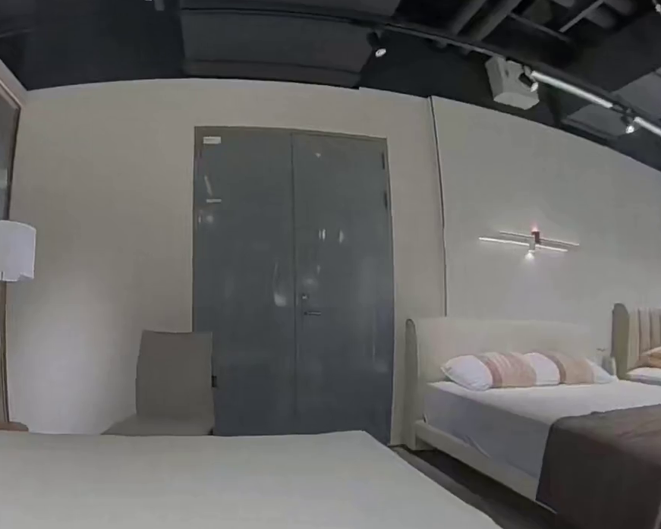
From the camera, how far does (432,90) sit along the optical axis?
3591 mm

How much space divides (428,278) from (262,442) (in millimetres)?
2308

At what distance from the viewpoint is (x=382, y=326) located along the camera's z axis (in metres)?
3.136

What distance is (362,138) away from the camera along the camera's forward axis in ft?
10.875

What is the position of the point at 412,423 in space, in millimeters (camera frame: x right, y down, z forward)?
(621, 1109, 2943)

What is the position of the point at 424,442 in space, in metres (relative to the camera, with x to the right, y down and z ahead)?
(0.695, 1.194, 2.811)

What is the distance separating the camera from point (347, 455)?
111.3 centimetres

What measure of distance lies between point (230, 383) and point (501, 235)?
2466 millimetres

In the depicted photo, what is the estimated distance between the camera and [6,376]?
231.2cm

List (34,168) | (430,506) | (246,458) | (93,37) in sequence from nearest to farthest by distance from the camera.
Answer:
(430,506) < (246,458) < (34,168) < (93,37)

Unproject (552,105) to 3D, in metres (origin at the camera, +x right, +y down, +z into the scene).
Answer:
(2.278, -1.669, 3.968)

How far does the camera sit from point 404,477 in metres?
0.940

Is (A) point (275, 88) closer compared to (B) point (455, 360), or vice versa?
(B) point (455, 360)

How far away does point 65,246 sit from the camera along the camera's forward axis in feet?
8.566

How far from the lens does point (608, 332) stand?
3701mm

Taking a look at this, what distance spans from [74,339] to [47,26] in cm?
273.3

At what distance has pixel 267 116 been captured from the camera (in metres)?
3.149

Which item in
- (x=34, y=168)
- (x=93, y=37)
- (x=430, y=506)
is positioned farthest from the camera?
(x=93, y=37)

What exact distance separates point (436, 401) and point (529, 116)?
9.437ft

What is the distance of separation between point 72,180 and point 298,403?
7.527 feet

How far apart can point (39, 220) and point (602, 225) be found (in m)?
4.901

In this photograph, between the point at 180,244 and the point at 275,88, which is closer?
the point at 180,244

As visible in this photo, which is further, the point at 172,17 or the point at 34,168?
the point at 172,17
